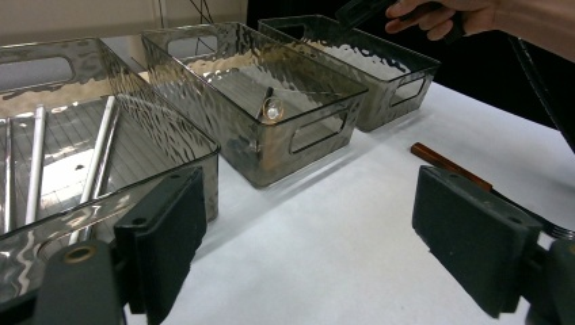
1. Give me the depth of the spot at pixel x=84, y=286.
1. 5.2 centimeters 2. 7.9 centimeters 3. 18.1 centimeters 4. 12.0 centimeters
1
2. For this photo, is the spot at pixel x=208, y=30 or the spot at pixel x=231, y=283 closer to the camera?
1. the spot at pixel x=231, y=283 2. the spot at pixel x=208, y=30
1
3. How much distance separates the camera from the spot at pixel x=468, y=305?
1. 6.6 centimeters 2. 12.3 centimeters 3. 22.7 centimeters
3
